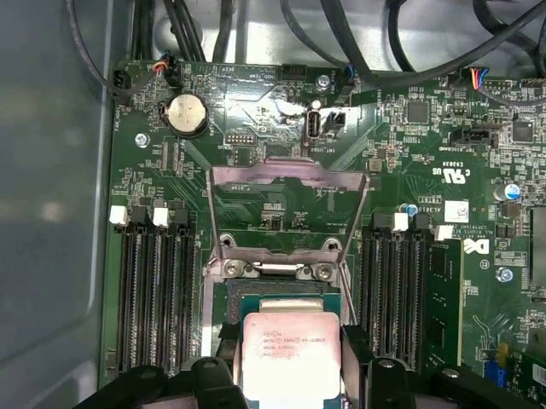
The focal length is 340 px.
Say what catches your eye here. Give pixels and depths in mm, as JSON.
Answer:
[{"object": "motherboard", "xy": [409, 197], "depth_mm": 180}, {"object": "cpu", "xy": [291, 350], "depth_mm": 143}]

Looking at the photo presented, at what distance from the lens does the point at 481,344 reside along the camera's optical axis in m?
0.178

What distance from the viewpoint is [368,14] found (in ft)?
0.647

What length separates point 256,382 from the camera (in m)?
0.142

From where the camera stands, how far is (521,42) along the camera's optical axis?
179 mm

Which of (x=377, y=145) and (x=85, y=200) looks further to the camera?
(x=377, y=145)

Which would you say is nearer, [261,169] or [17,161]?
[17,161]

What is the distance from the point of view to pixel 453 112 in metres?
0.182

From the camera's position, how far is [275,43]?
196 mm

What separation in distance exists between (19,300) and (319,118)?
0.481 feet

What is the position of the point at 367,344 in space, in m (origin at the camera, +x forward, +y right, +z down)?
(0.125, 0.035, 0.051)

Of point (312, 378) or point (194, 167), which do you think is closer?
point (312, 378)

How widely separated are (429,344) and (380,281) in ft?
0.124

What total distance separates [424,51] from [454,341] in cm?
15.9

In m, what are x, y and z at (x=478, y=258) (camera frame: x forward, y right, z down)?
(0.180, 0.110, 0.027)

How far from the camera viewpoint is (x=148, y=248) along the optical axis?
0.570 ft

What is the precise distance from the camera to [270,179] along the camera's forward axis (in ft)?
0.589

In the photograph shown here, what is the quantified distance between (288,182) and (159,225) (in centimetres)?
6.9
